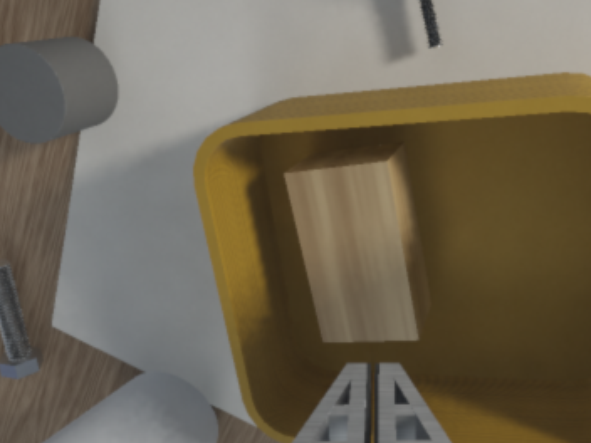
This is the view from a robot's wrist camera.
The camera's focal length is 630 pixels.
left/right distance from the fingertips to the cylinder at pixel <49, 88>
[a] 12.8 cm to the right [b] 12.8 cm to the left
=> [b] 12.8 cm to the left
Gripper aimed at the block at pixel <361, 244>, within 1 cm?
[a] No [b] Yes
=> [a] No
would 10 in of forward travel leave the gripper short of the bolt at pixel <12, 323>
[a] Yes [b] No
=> [b] No
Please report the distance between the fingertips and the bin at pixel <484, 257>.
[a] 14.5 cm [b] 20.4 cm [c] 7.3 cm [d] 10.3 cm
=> [a] 14.5 cm
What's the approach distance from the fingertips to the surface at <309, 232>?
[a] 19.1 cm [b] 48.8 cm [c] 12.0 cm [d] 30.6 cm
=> [c] 12.0 cm
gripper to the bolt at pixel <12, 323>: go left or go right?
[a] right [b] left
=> [b] left
